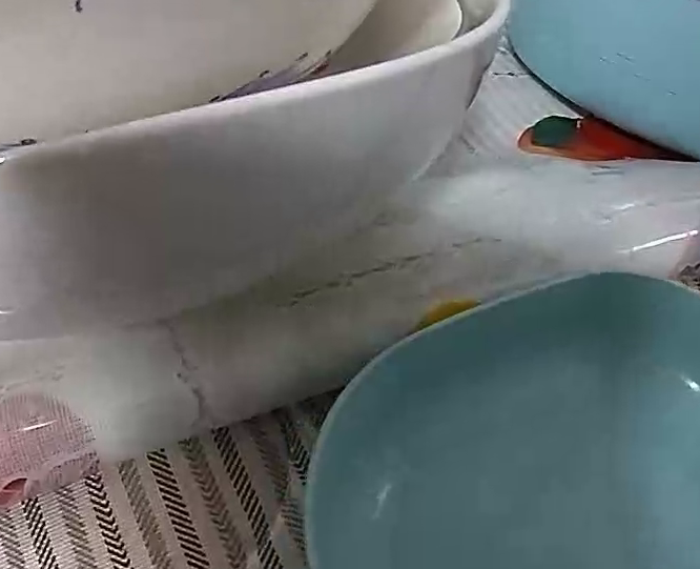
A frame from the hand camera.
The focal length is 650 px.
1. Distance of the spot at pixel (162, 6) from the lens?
9.0 cm
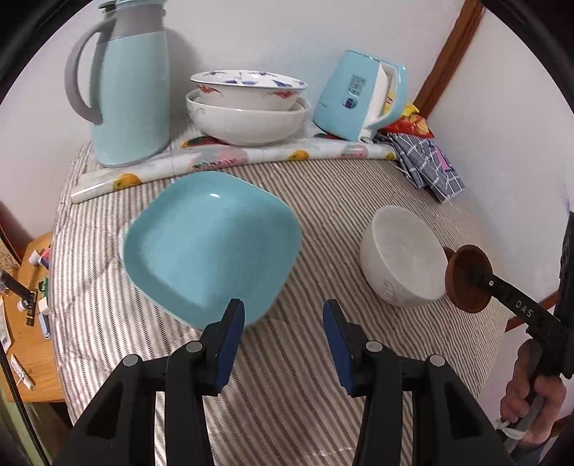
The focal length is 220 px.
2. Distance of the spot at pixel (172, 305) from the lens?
15.2 cm
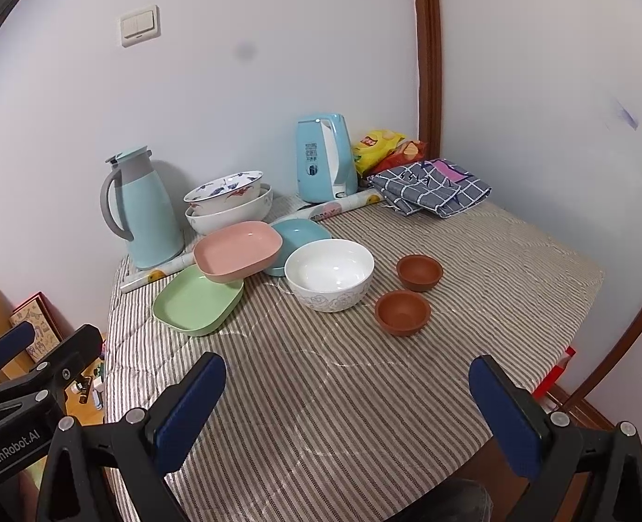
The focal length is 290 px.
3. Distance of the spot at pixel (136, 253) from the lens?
50.8 cm
